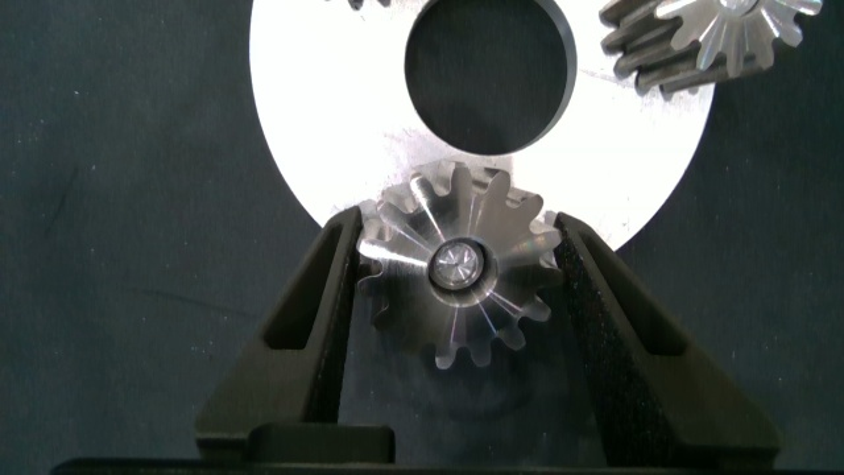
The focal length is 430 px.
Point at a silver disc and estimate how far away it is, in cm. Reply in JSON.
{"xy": [350, 137], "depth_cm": 12.6}
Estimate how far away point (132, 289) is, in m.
0.14
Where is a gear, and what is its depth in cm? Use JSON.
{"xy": [458, 244], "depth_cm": 10.5}
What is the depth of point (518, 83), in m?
0.13
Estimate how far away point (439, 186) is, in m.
0.11
